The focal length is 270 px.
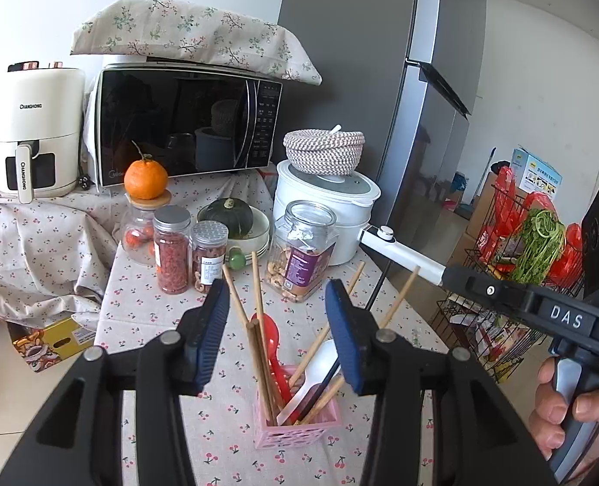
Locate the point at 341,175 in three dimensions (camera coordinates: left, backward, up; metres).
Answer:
(-0.093, -0.565, 0.146)

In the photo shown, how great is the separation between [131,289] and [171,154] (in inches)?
11.79

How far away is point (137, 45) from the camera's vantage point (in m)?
0.293

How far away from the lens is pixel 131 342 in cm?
31.0

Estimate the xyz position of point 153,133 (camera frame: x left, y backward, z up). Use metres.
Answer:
(0.294, -0.448, 0.220)

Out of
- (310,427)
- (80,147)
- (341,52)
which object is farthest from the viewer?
(341,52)

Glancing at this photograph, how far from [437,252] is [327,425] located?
160.0cm

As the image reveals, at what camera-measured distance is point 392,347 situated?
0.076 metres

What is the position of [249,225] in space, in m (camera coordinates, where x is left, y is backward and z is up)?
(0.098, -0.518, 0.035)

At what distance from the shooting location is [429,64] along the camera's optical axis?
19.14 inches

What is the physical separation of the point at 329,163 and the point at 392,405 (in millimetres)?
485

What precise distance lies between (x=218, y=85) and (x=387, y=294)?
1.928 ft

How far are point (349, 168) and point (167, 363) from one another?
51.5 cm

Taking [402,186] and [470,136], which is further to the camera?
[470,136]

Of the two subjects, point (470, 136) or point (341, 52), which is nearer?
point (341, 52)

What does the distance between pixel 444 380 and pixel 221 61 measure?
60.2 centimetres

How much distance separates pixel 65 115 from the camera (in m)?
0.334

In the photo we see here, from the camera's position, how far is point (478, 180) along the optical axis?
2273 millimetres

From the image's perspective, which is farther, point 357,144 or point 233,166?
point 233,166

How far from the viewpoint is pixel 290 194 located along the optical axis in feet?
1.690

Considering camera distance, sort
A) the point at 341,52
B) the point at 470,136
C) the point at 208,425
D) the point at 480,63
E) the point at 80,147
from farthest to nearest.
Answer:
the point at 470,136
the point at 480,63
the point at 341,52
the point at 80,147
the point at 208,425

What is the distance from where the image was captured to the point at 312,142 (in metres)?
0.482

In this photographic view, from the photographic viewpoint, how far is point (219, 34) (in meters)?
0.396
